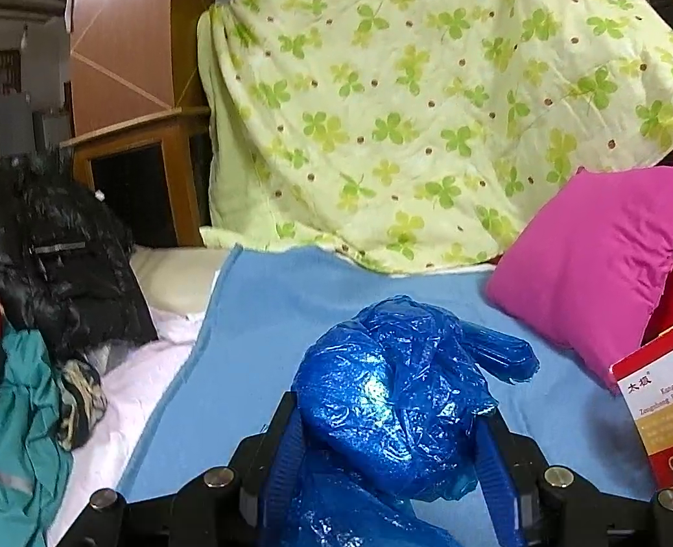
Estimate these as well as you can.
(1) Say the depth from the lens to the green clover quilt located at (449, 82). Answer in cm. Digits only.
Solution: 104.1
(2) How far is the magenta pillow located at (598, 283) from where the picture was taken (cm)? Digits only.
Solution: 49.9
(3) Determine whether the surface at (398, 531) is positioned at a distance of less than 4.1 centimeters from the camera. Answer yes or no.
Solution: no
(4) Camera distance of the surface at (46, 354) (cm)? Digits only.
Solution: 52.9
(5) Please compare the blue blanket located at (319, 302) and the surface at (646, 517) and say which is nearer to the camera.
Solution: surface at (646, 517)
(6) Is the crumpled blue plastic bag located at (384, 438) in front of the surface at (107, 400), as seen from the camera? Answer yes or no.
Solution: yes
